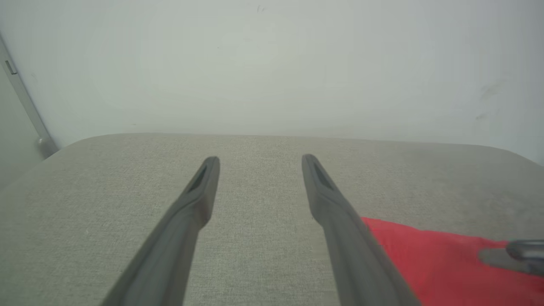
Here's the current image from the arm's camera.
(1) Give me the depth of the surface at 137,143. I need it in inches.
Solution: 16.3 inches.
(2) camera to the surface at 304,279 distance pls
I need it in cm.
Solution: It's 20.3 centimeters away.
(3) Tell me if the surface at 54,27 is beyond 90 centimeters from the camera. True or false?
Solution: False
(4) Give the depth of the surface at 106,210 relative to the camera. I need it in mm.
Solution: Looks like 259 millimeters.
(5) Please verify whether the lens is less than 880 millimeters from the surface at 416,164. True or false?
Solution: True
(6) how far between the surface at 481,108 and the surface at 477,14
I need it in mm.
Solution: About 298 millimeters.
